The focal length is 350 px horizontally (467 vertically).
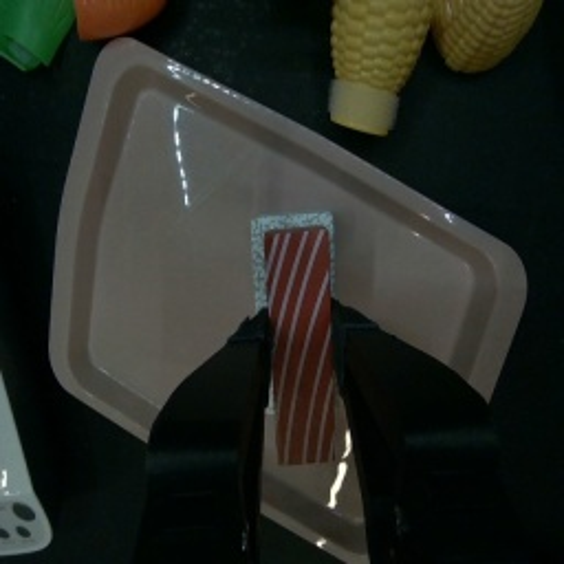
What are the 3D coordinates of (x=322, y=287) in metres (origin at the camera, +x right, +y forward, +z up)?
(0.016, 0.131, -0.001)

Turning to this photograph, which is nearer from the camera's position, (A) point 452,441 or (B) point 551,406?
(A) point 452,441

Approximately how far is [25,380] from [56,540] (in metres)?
0.100

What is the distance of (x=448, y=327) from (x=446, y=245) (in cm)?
2.9

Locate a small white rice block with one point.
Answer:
(294, 225)

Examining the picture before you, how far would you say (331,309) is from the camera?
0.133m

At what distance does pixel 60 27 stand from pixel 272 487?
0.673 feet

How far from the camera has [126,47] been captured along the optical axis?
0.508 ft

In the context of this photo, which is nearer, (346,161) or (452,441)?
(452,441)

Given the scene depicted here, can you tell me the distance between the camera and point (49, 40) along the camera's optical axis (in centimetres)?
16.5

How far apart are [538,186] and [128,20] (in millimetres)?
186

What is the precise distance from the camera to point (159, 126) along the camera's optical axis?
0.552ft

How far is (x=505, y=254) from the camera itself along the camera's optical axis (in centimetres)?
14.7

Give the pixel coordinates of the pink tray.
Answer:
[155, 177]

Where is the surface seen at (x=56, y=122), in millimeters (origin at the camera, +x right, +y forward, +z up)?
(-119, 180, 64)

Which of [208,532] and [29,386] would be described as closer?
[208,532]

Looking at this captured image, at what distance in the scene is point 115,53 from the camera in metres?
0.156

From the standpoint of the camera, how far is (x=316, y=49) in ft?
0.499

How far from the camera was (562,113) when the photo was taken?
0.465ft
